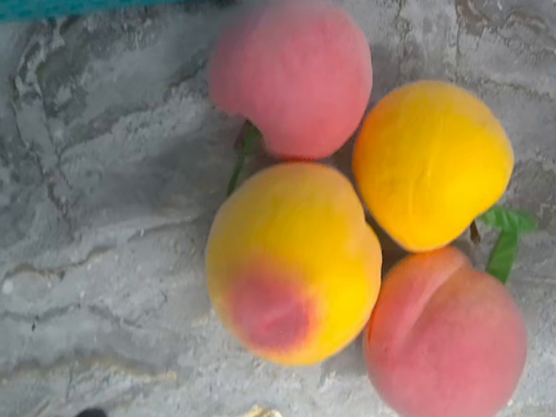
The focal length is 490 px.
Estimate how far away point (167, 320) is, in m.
0.24
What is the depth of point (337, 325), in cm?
19.8
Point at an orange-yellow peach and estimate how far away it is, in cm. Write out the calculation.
Location: (290, 244)
Opposite edges: (250, 178), (334, 354)
Apparent span = sqrt((334 - 250)^2 + (354 - 178)^2) = 195 px
True span ≈ 7.7 cm
Depth = focal length * true span / apparent span = 490 * 7.7 / 195 = 19.3 cm
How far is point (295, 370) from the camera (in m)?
0.25
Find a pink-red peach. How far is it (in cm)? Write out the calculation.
Location: (445, 332)
Opposite edges: (394, 408), (493, 278)
Apparent span = sqrt((493 - 394)^2 + (408 - 278)^2) = 163 px
True span ≈ 7.0 cm
Depth = focal length * true span / apparent span = 490 * 7.0 / 163 = 21.0 cm
